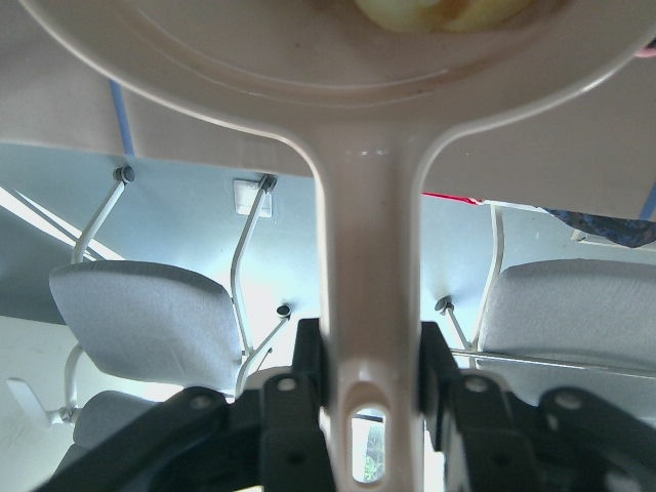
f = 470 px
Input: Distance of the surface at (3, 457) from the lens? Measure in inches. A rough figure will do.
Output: 55
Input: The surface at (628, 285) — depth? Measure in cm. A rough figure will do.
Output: 89
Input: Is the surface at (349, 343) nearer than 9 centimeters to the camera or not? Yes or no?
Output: no
